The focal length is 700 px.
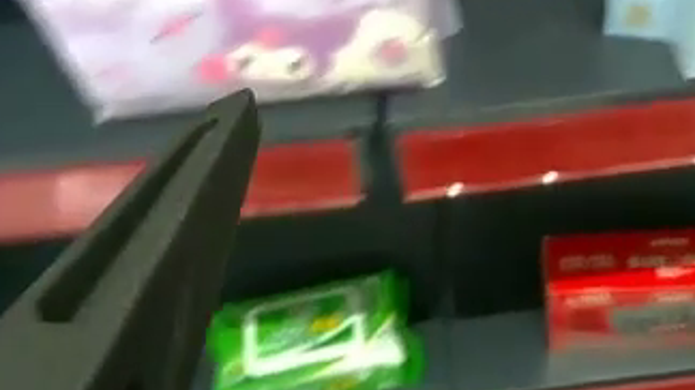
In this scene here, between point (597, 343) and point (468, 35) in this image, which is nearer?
point (468, 35)

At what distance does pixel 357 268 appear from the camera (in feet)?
2.817

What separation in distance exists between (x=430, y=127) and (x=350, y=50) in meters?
0.062

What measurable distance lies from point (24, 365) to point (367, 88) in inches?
13.72

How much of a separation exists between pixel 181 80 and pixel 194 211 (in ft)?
1.087

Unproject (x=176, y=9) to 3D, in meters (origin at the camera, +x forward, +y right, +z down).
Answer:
(0.383, -0.088, -0.098)

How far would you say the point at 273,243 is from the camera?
0.906 m

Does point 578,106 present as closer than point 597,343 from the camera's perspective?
Yes

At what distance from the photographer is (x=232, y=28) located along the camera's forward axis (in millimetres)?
386

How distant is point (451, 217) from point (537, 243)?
0.114 metres

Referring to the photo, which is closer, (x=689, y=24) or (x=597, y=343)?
(x=689, y=24)

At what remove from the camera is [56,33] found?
0.401 meters

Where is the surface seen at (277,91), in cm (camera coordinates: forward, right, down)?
(41.8, -4.0, -6.1)

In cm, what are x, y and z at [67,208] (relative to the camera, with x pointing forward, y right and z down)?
(46.0, -16.5, 0.7)

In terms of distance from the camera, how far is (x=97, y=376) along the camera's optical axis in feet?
0.258

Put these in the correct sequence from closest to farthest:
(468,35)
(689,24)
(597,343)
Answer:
1. (689,24)
2. (468,35)
3. (597,343)

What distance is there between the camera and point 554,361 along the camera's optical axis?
723 millimetres

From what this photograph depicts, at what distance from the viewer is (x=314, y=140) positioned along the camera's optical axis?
41.2 centimetres

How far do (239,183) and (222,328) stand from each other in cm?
68.7

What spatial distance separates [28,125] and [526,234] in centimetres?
55.4

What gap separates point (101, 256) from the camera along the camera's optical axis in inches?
3.75

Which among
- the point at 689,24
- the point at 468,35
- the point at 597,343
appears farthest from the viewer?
the point at 597,343

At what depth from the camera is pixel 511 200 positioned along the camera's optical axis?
86.2cm
